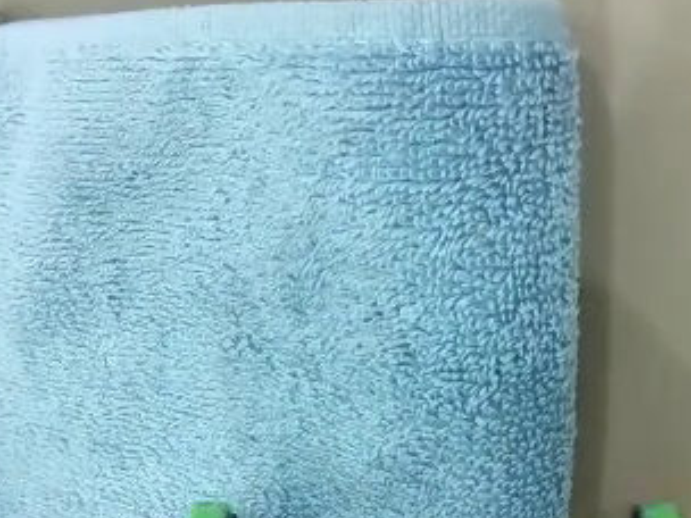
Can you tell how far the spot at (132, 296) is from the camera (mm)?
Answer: 155 mm
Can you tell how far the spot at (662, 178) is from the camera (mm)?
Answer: 129 mm
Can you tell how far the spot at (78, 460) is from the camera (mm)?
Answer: 172 mm
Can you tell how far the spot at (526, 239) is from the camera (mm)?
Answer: 124 mm
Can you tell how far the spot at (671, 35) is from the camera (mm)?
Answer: 122 mm
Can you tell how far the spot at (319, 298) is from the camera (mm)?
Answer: 137 mm
